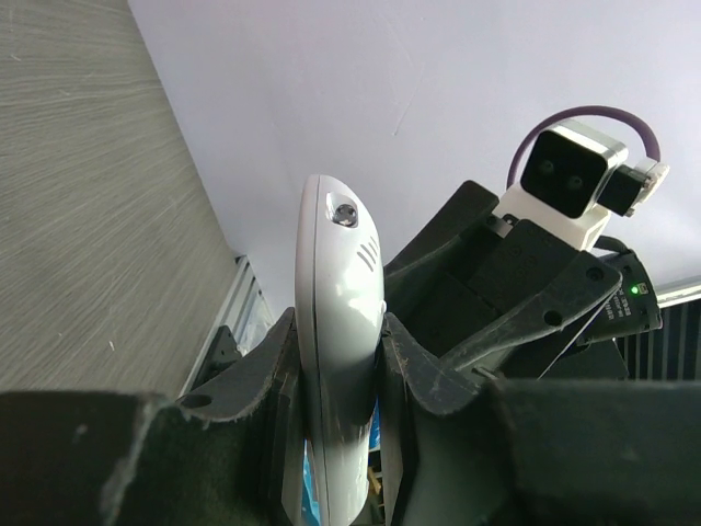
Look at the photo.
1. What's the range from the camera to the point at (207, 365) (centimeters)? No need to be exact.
49 cm.
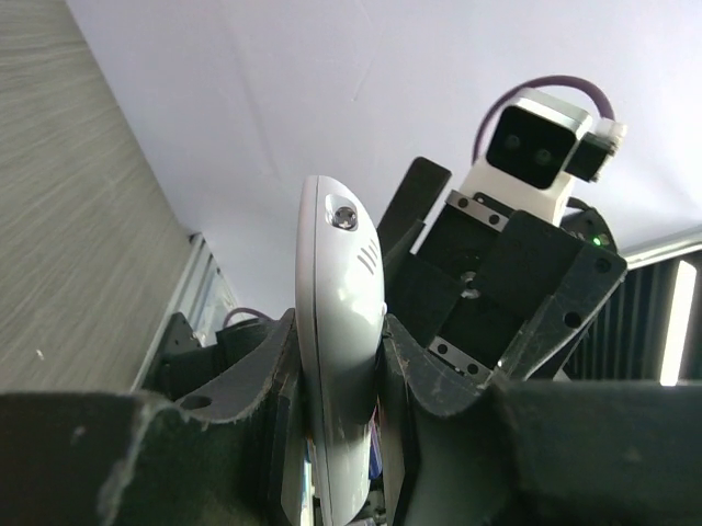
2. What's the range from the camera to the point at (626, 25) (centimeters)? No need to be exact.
62 cm.
